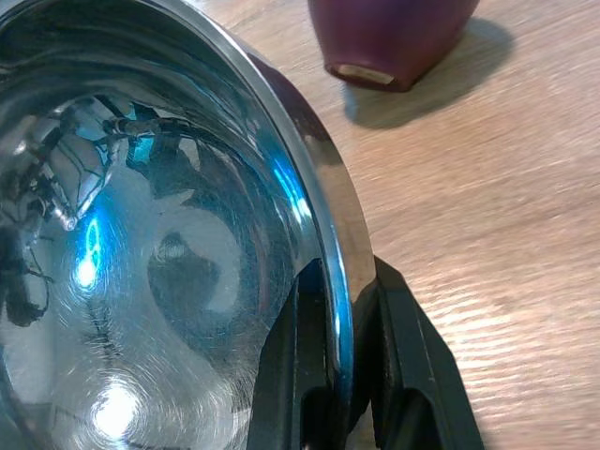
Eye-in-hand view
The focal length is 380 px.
* **the spot at (275, 103) distance from viewpoint (inches):** 2.7
* **the spot at (44, 348) observed depth (inches):** 5.8
* **the spot at (225, 191) depth from viewpoint (inches):** 4.8
* **estimated depth of the spot at (528, 384) (inches):** 5.0
